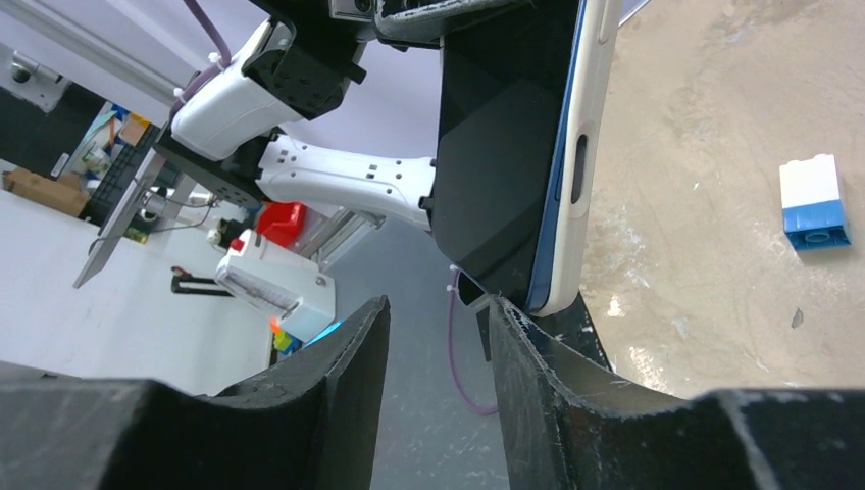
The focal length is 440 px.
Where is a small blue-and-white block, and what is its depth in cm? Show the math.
Position in the image: (815, 222)
Endpoints: (803, 160), (819, 248)
Apparent size = √((819 − 803)² + (248 − 160)²) = 89 px
True size ≈ 6.4 cm
Distance = focal length × true size / apparent size = 440 × 6.4 / 89 = 31.6 cm
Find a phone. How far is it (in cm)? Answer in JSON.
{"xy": [526, 63], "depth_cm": 12.3}
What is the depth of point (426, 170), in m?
0.443
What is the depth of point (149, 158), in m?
0.954
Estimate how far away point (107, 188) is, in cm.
265.0
